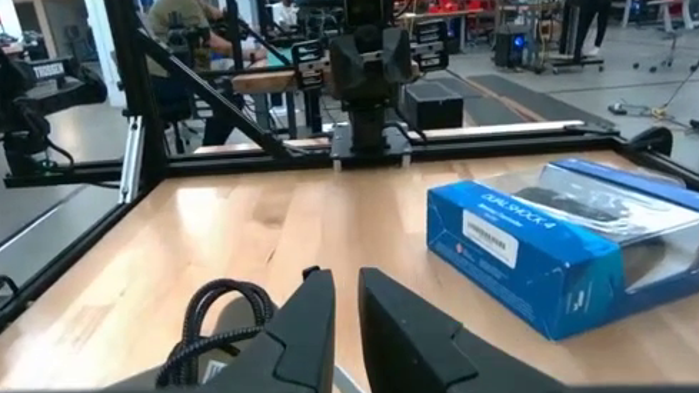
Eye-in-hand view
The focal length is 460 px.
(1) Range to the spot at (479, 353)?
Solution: 2.6 inches.
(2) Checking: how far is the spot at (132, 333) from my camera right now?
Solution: 15.2 inches.
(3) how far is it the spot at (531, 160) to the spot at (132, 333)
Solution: 24.7 inches.
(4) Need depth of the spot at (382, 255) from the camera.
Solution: 19.4 inches.
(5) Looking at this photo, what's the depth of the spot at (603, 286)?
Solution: 13.7 inches.
